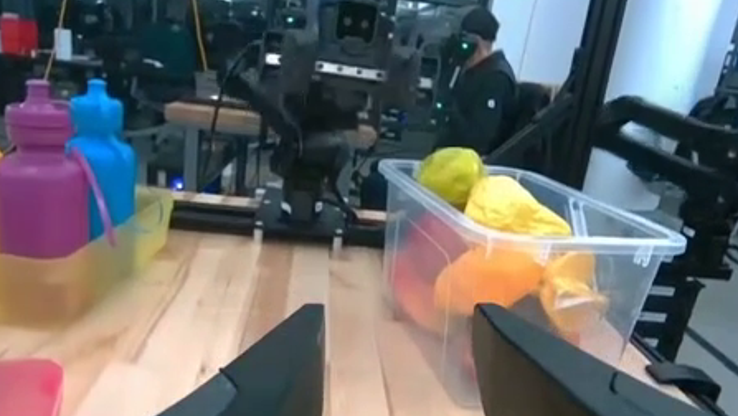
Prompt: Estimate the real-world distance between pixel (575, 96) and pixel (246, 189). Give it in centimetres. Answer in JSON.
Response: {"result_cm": 260}

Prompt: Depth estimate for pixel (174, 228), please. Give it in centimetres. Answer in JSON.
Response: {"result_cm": 73}

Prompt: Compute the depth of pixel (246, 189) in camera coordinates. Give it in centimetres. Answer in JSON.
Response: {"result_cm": 312}

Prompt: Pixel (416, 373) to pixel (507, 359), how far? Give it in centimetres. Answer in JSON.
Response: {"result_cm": 39}

